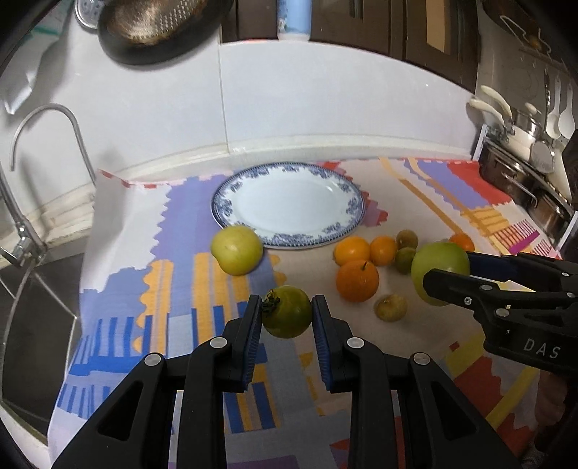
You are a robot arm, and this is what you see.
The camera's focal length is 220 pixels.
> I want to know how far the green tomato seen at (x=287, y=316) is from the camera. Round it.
4in
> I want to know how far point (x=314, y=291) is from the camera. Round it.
8in
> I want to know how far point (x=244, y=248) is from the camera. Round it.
8in
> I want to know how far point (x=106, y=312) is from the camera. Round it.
7in
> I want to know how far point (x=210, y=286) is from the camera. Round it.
8in
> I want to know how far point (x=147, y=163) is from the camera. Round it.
13in
